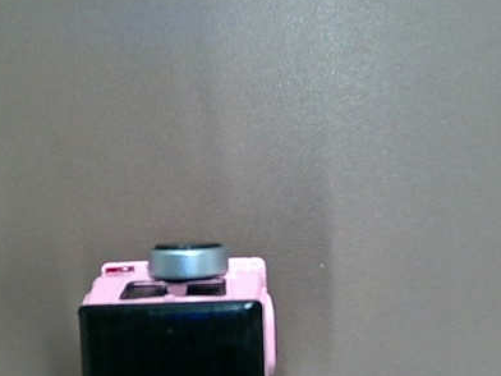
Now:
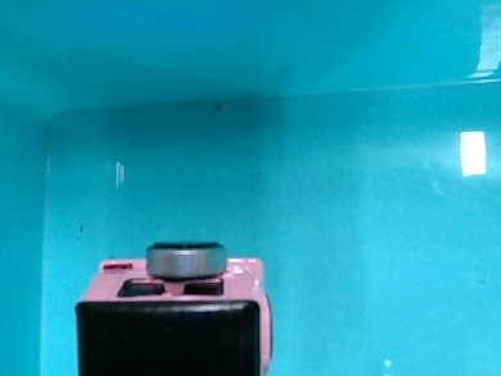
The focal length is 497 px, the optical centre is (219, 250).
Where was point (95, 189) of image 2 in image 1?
out of view
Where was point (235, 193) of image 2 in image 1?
out of view
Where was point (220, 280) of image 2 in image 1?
moved
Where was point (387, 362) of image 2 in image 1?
out of view
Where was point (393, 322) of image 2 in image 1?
out of view
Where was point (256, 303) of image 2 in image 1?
moved
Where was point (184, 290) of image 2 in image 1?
moved
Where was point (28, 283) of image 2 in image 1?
out of view
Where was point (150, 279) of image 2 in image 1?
moved
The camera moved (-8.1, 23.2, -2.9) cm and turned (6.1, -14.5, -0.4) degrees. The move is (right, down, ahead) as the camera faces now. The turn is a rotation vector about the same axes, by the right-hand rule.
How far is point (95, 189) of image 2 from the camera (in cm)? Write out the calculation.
Same point in image 1: out of view, so can't triangulate
Estimated depth ≈ 21.5 cm
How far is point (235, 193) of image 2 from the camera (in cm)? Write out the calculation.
Same point in image 1: out of view, so can't triangulate
Estimated depth ≈ 19.9 cm
